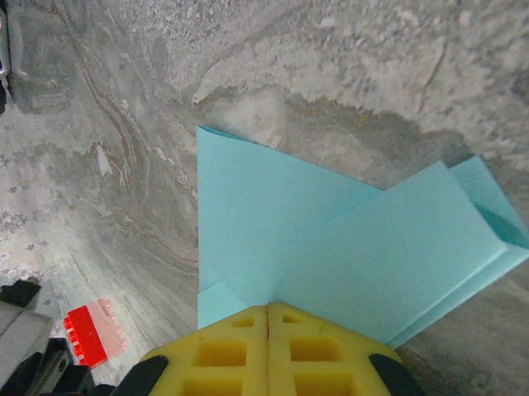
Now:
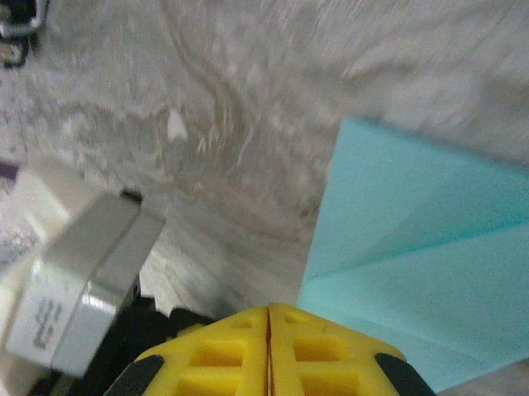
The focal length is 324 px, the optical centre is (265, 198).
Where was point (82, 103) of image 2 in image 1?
[46, 143]
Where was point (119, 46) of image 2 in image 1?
[57, 88]
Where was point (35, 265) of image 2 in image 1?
out of view
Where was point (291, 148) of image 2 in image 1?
[175, 179]
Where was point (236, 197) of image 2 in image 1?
[152, 229]
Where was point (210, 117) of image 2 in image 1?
[121, 152]
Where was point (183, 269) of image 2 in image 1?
[134, 300]
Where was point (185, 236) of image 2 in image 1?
[129, 267]
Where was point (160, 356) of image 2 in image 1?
on the gripper
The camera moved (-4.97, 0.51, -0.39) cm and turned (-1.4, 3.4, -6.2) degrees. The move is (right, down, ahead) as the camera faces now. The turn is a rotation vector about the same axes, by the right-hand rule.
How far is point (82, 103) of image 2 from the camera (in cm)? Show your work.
In image 1: (46, 143)
Lens distortion: small
With the camera's turn undone = (46, 143) rotated by (1.4, -3.4, 6.2) degrees = (24, 107)
Parallax in x = 24 − 82 = -58 px
Pixels from centre = 24 − 265 = -241 px
Depth = (focal length × move right − pixels from centre × move ahead) ÷ parallax = (324 × (-4.97) − (-241) × (-0.39)) ÷ (-58) = (-1610.28 − 93.99) ÷ (-58) = -1704.27 ÷ (-58) = 29.4 cm
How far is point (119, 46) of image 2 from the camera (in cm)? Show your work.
In image 1: (57, 88)
Lens distortion: small
With the camera's turn undone = (57, 88) rotated by (1.4, -3.4, 6.2) degrees = (41, 50)
Parallax in x = 41 − 119 = -78 px
Pixels from centre = 41 − 265 = -224 px
Depth = (focal length × move right − pixels from centre × move ahead) ÷ parallax = (324 × (-4.97) − (-224) × (-0.39)) ÷ (-78) = (-1610.28 − 87.36) ÷ (-78) = -1697.64 ÷ (-78) = 21.8 cm
